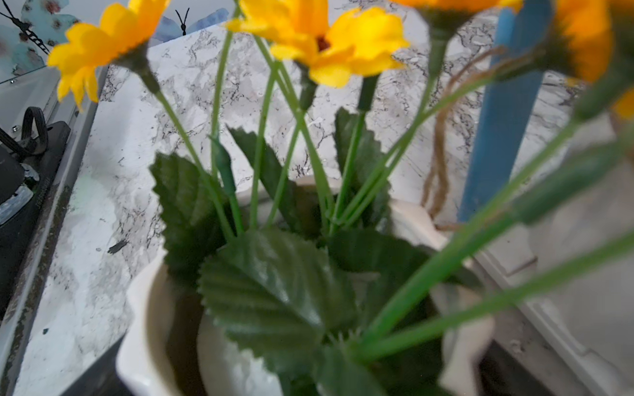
The spot at pixel 513,317 is at a depth of 6.1 inches.
The spot at pixel 193,88 is at a depth of 13.1 inches.
The spot at pixel 150,392 is at a depth of 2.4 inches.
The spot at pixel 126,359 is at a depth of 2.7 inches.
The spot at pixel 82,240 is at a depth of 9.0 inches.
The spot at pixel 630,320 is at a depth of 4.2 inches.
Looking through the camera, the spot at pixel 8,50 is about 16.6 inches away.
Measured point to point, the spot at pixel 630,320 and the spot at pixel 126,359 are 5.4 inches apart.
